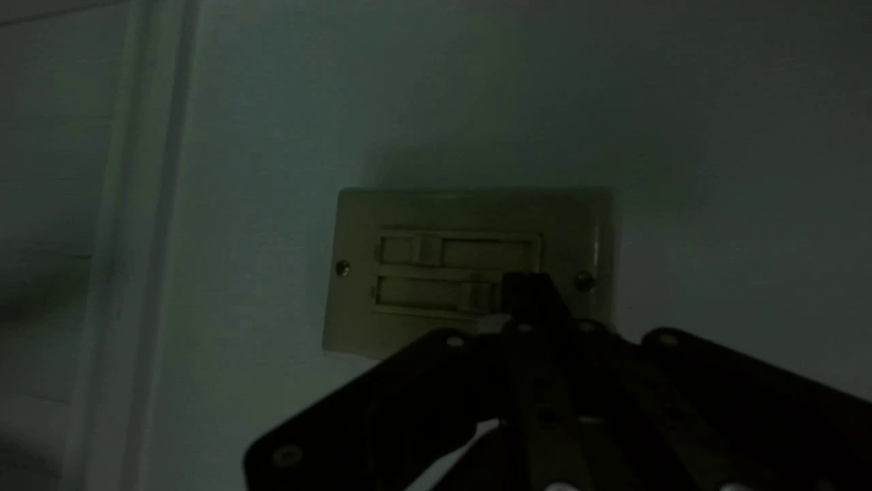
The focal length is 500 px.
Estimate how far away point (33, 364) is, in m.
0.321
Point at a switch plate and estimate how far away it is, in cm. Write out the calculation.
Position in the image: (428, 244)
Edges: (331, 273), (612, 273)
Apparent size = 612 - 331 = 281 px
Physical size ≈ 11.0 cm
Depth = focal length × physical size / apparent size = 500 × 11.0 / 281 = 19.6 cm
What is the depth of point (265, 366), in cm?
26.7
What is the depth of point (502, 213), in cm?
18.8
